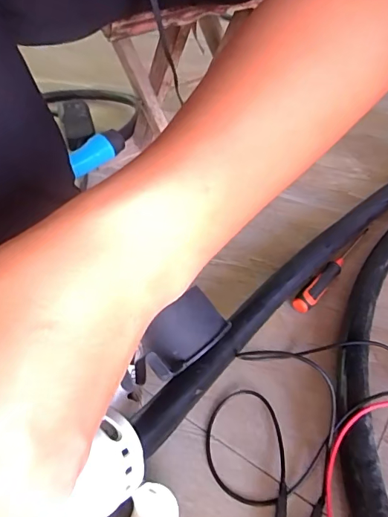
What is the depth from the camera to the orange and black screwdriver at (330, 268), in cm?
51.9
